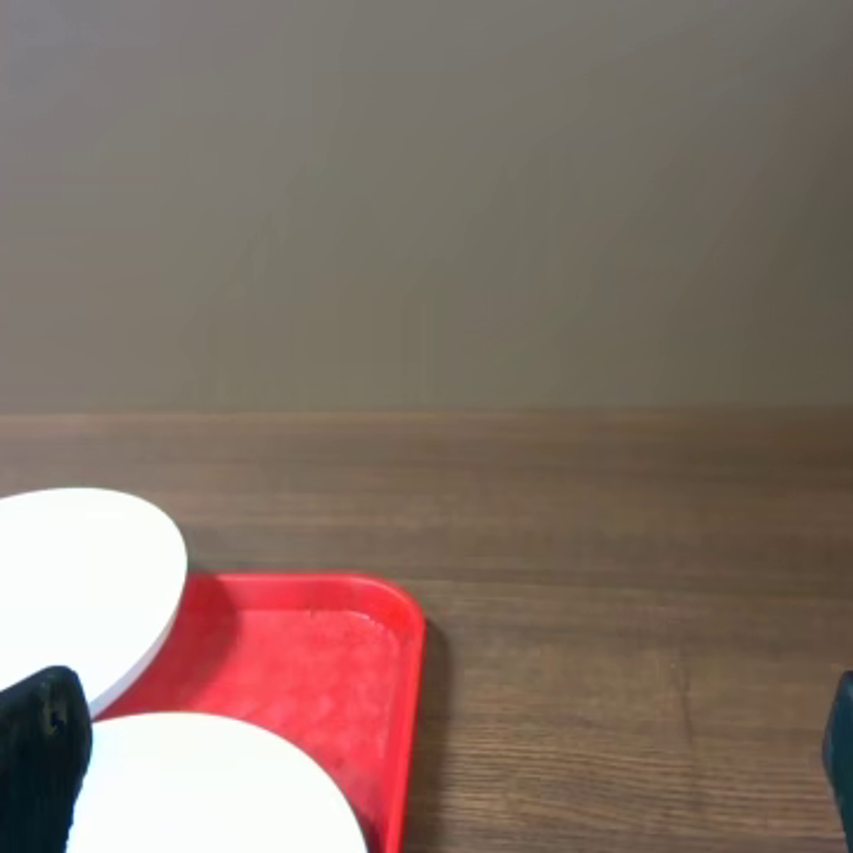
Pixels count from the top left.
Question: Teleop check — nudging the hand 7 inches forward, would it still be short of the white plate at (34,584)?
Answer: yes

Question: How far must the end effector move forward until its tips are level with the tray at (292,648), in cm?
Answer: 22.1 centimeters

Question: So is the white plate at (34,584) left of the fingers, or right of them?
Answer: left

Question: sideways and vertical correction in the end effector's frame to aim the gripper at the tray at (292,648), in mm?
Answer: 82 millimeters left, then 183 millimeters down

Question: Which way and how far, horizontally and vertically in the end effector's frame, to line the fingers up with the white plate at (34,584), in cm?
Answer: 22.8 centimeters left, then 17.6 centimeters down

